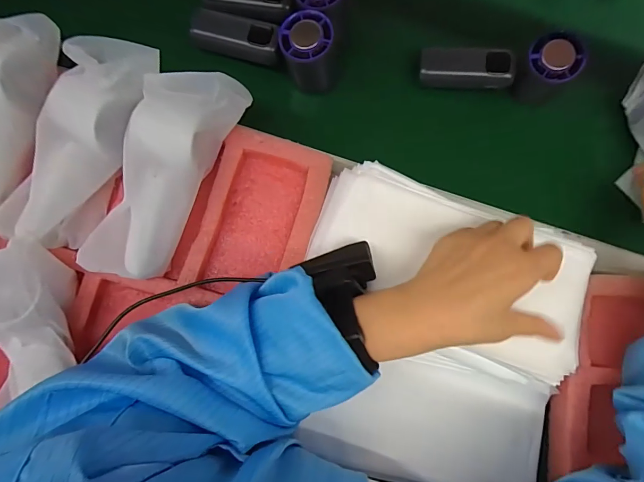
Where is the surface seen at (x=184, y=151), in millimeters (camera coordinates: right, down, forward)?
(-112, -73, 298)

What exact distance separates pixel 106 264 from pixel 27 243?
0.179 ft

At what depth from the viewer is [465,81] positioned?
384 millimetres

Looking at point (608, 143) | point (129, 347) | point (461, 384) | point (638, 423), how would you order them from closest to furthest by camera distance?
point (129, 347) → point (638, 423) → point (461, 384) → point (608, 143)

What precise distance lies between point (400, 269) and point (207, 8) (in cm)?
32.5

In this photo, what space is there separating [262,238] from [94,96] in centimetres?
17.4

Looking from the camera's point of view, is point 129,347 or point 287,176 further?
point 287,176

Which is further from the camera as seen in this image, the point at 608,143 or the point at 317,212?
the point at 608,143

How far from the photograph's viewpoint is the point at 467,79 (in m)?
0.382

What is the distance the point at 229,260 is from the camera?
1.157ft

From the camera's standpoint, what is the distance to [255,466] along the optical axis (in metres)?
0.238

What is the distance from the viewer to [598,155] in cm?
43.4

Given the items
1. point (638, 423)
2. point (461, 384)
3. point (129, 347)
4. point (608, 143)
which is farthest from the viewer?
point (608, 143)

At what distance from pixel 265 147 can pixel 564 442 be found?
38.9 centimetres

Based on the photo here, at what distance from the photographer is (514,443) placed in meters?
0.355

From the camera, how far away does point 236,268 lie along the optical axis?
355mm

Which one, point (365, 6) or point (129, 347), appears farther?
point (365, 6)

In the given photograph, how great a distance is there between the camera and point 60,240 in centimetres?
31.5

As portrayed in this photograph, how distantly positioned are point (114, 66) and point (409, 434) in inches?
16.19

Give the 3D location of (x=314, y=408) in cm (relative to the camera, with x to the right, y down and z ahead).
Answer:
(-0.6, 12.3, 26.8)

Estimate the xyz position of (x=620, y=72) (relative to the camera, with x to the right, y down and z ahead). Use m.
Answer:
(0.331, -0.186, 0.405)

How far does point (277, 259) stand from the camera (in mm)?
358
